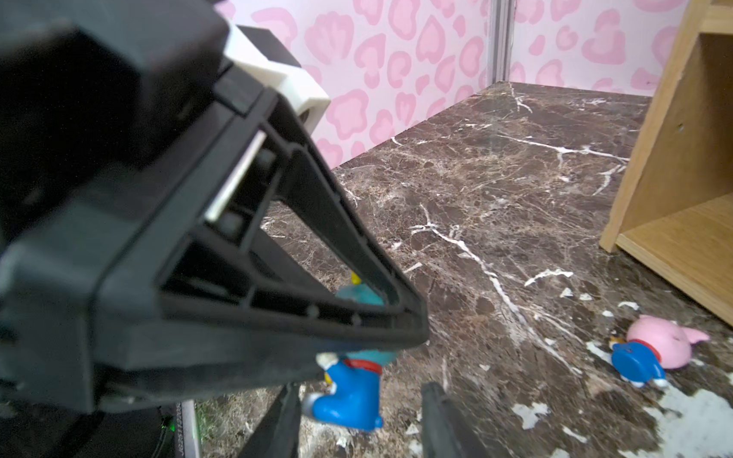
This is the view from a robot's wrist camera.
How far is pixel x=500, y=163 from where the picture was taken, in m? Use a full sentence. The camera is separated from pixel x=500, y=163 by 0.411 m.
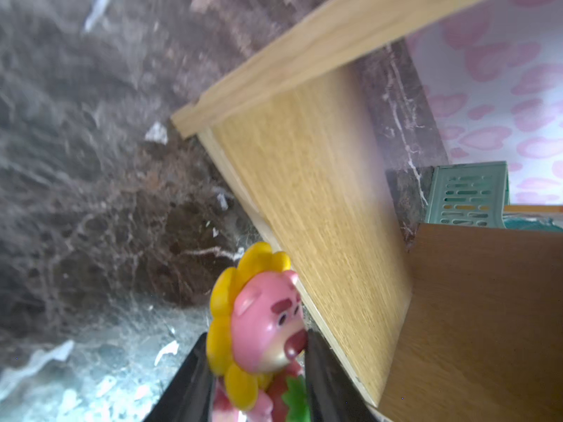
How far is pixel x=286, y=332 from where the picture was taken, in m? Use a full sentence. The camera is separated from pixel x=286, y=332 by 0.082 m.
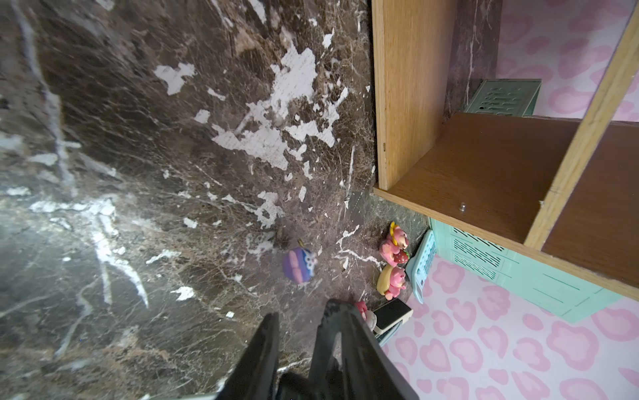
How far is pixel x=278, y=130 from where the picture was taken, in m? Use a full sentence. The camera is separated from pixel x=278, y=130 by 0.186 m.
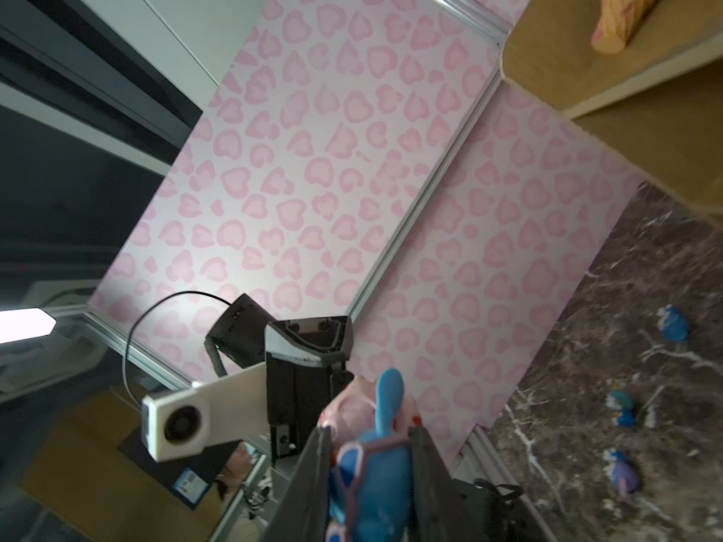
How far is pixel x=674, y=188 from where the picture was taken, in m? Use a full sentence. The camera is separated from pixel x=674, y=188 by 0.283 m.
